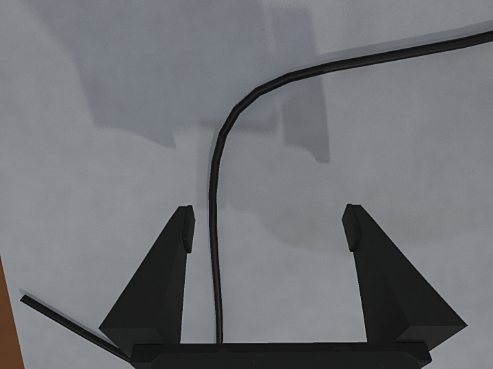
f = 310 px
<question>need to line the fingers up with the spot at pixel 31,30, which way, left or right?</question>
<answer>Left.</answer>
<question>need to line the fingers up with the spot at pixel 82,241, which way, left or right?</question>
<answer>Left.</answer>
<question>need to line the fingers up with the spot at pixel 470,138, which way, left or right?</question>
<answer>Right.</answer>
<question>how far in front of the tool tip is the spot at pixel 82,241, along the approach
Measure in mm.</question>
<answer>About 13 mm.</answer>
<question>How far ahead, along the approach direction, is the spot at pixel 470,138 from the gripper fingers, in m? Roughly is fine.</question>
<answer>About 0.03 m.</answer>
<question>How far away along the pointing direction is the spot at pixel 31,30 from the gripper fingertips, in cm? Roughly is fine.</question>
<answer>About 7 cm.</answer>
